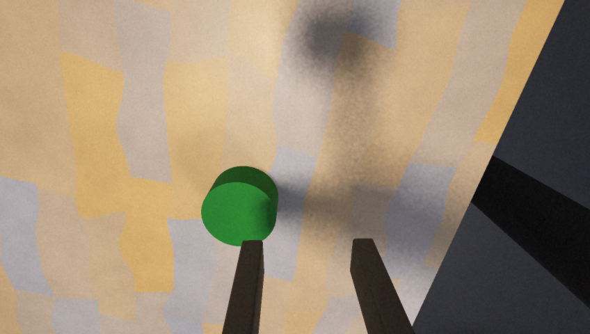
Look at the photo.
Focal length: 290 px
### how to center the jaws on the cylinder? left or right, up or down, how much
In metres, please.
left 0.040, up 0.002

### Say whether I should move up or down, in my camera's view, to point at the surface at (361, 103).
up

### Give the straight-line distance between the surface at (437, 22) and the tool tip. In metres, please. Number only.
0.154

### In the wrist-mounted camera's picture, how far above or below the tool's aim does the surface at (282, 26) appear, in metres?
up 0.109

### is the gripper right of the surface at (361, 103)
no

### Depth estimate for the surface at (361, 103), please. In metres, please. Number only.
0.190

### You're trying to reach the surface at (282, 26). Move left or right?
left

